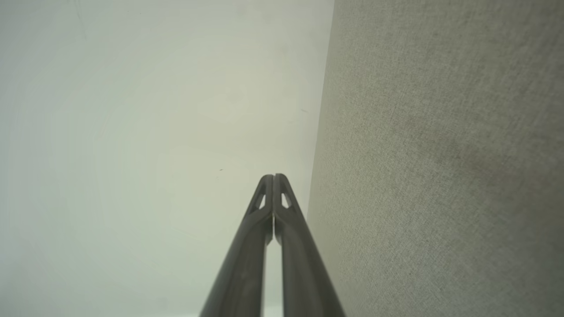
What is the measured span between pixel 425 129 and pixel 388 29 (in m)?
0.113

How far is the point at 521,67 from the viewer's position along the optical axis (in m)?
0.097

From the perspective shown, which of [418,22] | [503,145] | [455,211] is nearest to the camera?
[503,145]

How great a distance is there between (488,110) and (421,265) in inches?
4.52

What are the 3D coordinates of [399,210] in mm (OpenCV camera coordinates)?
(100, 30, 184)

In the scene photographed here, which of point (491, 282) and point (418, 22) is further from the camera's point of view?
point (418, 22)

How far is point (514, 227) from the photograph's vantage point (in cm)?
10.3

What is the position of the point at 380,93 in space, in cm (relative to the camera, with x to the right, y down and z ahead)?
(9.6, -8.2, 21.3)

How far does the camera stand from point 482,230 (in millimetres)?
118

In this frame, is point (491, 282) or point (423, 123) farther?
point (423, 123)

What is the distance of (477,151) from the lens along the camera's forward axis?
0.397 feet

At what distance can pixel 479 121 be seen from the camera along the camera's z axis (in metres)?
0.119

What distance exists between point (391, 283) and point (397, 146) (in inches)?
4.89

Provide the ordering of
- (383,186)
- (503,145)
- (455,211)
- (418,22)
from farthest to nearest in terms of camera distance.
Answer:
(383,186)
(418,22)
(455,211)
(503,145)

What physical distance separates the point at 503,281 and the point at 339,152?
231 mm

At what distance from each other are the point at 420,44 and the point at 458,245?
0.484 feet

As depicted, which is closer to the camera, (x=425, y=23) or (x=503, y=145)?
(x=503, y=145)

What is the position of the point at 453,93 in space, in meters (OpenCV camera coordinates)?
(0.108, -0.052, 0.135)

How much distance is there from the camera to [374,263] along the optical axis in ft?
0.726

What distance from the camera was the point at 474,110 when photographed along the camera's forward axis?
4.79 inches

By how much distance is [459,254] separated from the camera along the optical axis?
13.2 centimetres

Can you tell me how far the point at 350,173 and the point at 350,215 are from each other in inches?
2.12

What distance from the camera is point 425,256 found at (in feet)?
0.516
